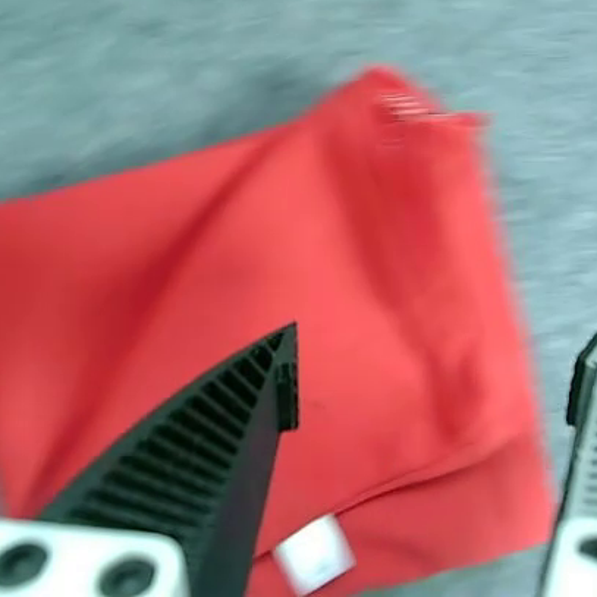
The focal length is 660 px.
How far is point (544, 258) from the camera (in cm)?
22.9
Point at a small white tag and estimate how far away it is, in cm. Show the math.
Location: (313, 556)
Edges: (285, 572), (345, 538)
Size in pixels = √((345 − 285)² + (572 − 538)²) = 69 px
Actual size ≈ 1.9 cm
Distance = focal length × actual size ÷ size in pixels = 660 × 1.9 ÷ 69 = 18.2 cm
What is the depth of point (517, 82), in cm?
23.1
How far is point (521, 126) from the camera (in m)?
0.230
